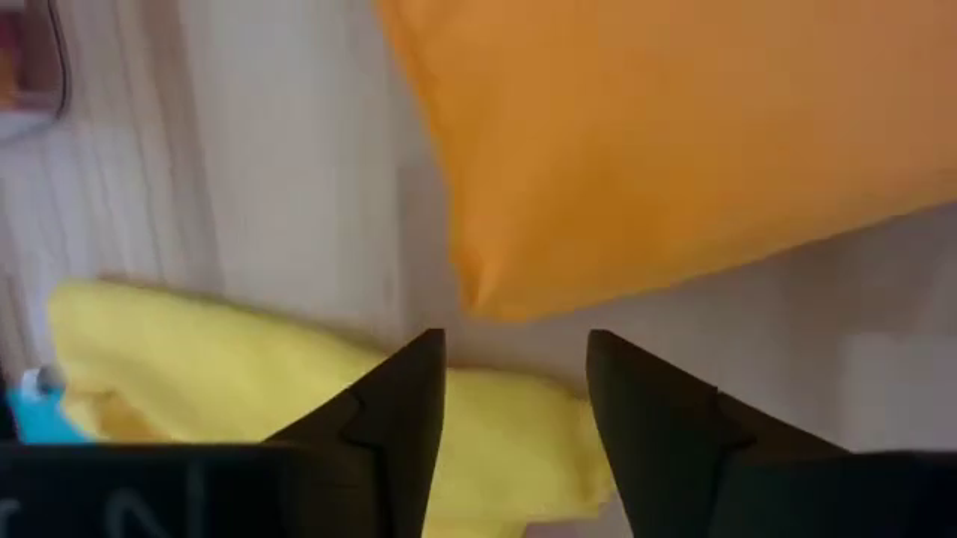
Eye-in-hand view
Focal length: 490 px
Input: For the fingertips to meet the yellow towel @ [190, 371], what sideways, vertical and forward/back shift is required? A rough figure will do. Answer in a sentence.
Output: The end effector reaches the yellow towel with its fingertips after moving 6 in to the left, 2 in down and 4 in forward.
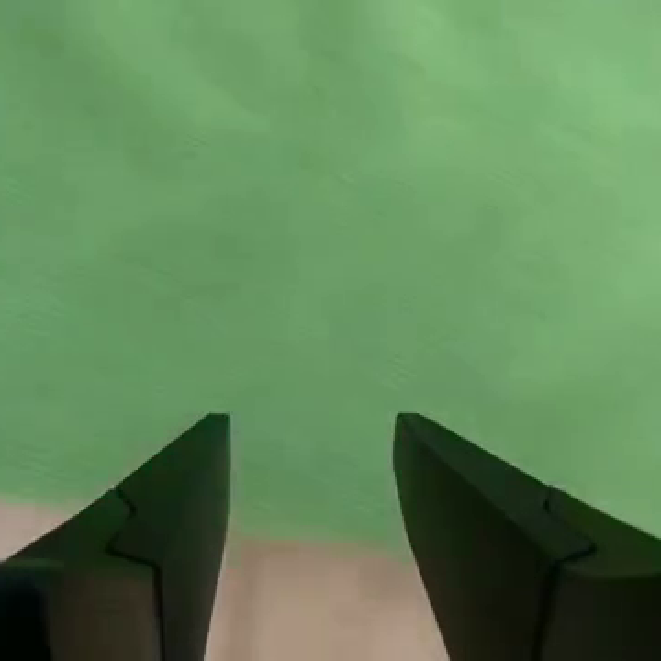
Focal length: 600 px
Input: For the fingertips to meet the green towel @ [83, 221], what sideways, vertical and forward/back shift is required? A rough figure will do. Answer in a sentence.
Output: The end effector reaches the green towel with its fingertips after moving 2 in to the left, 1 in up and 2 in forward.
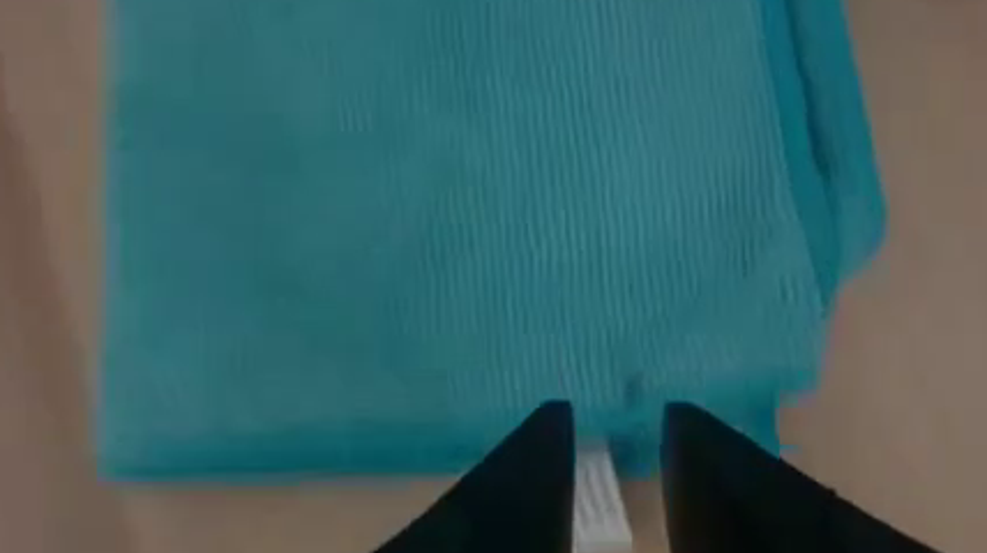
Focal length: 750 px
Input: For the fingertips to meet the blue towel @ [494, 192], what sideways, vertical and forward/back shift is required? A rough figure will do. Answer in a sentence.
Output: The end effector reaches the blue towel with its fingertips after moving 1 in to the left, 1 in up and 2 in forward.
